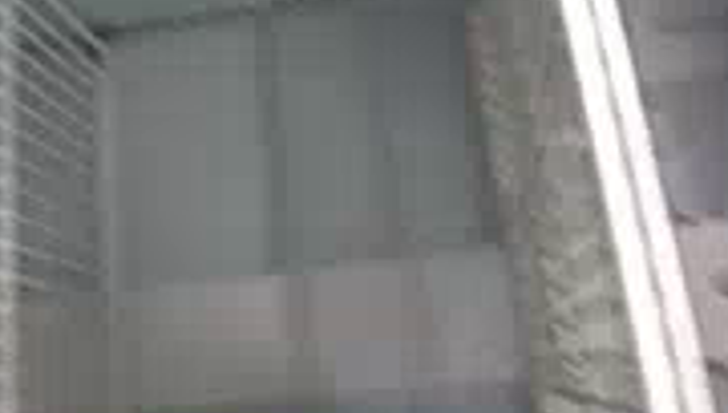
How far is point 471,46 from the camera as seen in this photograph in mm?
628

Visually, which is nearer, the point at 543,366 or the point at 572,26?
the point at 572,26

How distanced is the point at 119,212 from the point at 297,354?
0.165 meters

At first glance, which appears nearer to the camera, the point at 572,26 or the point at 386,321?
the point at 572,26

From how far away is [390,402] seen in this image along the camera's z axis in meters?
0.594

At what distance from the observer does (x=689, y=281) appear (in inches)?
23.04

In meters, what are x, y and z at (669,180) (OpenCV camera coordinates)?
(0.195, -0.019, 0.605)

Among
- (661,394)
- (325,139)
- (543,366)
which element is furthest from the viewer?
(325,139)

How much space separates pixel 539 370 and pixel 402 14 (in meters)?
0.262

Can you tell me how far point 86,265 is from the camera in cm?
58.8

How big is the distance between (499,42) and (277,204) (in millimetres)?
197

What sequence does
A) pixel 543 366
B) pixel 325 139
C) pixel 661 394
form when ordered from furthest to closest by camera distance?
pixel 325 139 → pixel 543 366 → pixel 661 394

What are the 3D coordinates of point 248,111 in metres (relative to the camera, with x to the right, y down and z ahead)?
(-0.086, -0.070, 0.640)

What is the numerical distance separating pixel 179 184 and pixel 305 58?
13.1 cm

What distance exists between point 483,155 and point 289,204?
0.139 metres

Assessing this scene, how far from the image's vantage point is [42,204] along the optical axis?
0.516m

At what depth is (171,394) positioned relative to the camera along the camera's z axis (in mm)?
604

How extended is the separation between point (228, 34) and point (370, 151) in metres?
0.138

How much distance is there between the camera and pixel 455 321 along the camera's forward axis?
0.597 m

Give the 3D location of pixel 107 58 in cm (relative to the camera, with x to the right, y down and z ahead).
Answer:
(-19.5, -11.1, 64.1)

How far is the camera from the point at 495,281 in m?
0.597

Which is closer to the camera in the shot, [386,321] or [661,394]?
[661,394]

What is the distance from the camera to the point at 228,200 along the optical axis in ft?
2.070
